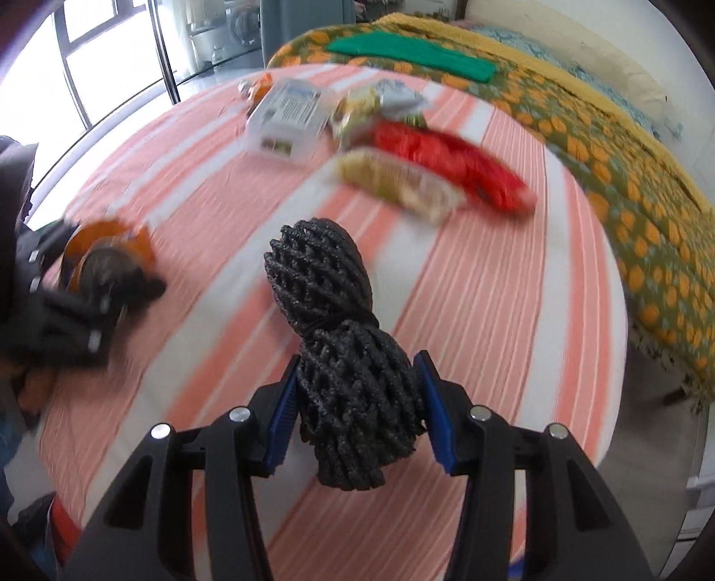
Comparing how far pixel (x=347, y=128) and pixel (x=361, y=406) are from the camera, the farther is pixel (x=347, y=128).
Comparing how far pixel (x=571, y=417) and pixel (x=307, y=164) are from the camera, the farther is pixel (x=307, y=164).
In this image, the depth of pixel (x=535, y=140) is roughly 11.1 inches.
The actual distance between pixel (x=347, y=128) and pixel (x=361, y=406) is close to 8.4 inches.
Pixel (x=284, y=258) has a depth from the camera of 5.0 inches.
